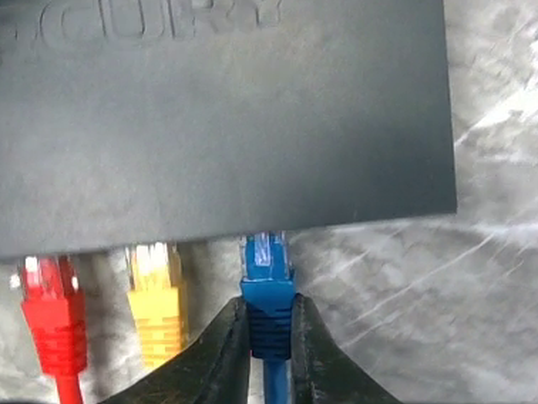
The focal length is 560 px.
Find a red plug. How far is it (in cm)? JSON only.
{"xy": [53, 295], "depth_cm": 14.3}
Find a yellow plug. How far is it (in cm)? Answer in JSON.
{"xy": [157, 295], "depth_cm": 14.2}
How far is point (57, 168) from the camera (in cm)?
12.4
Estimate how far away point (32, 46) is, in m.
0.119
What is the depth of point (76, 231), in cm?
12.8
